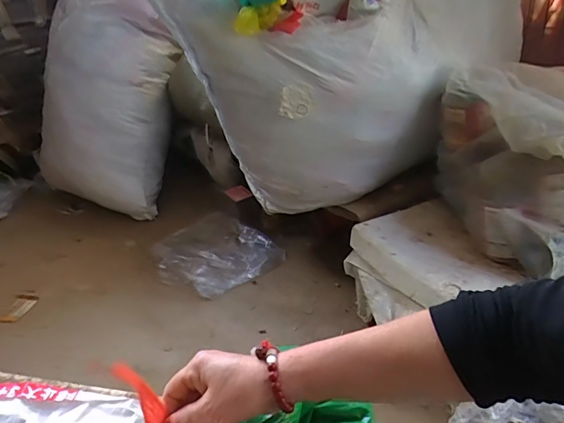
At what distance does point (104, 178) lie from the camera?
1627mm

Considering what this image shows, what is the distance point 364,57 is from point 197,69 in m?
0.368

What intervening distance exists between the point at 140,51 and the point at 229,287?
3.136ft

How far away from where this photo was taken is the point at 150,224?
165.9cm

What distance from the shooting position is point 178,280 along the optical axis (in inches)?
51.98

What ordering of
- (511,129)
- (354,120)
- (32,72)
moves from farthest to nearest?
(32,72) → (354,120) → (511,129)

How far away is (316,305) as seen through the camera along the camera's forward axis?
1147 millimetres

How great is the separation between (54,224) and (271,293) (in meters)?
1.021

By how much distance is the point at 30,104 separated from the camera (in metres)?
1.957

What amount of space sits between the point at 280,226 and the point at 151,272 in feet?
1.406

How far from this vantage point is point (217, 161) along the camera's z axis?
5.611 ft

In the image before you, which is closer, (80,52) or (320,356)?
(320,356)

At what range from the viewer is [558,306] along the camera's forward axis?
0.945ft

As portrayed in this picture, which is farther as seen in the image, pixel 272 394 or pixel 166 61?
pixel 166 61

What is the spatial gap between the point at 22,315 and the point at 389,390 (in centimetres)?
125.7

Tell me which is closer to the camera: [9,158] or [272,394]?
[272,394]

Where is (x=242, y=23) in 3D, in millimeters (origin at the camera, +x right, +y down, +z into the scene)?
(-73, -349, 825)

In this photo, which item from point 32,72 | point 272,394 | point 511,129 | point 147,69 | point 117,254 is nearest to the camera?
point 272,394

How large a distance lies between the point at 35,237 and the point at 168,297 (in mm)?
755

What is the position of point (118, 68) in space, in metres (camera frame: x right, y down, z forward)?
(-0.584, -0.512, 1.607)

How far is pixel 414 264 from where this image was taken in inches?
34.10

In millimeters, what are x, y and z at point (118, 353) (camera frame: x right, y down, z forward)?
(-400, 350, 1083)

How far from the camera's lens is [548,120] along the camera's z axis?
79.9cm
